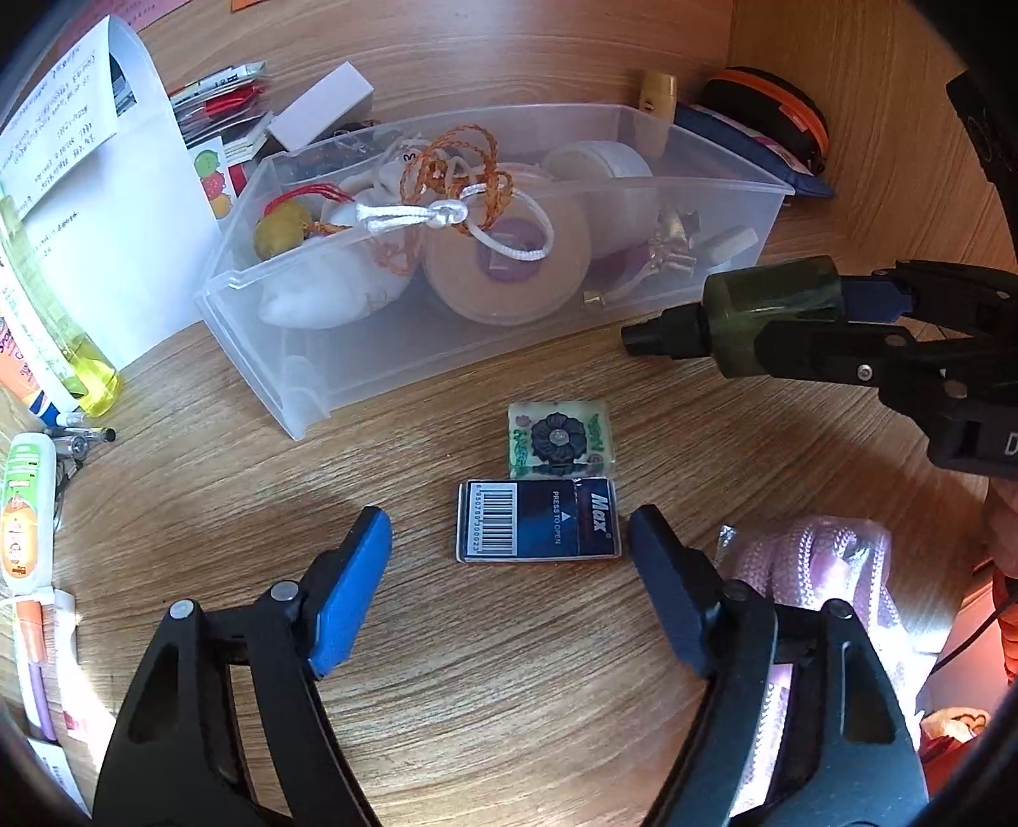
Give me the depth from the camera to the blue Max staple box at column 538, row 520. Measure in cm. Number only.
11.6
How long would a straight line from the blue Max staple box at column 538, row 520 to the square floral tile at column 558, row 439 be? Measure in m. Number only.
0.028
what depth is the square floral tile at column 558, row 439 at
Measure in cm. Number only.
12.7
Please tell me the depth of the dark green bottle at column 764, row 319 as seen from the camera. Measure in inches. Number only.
4.0
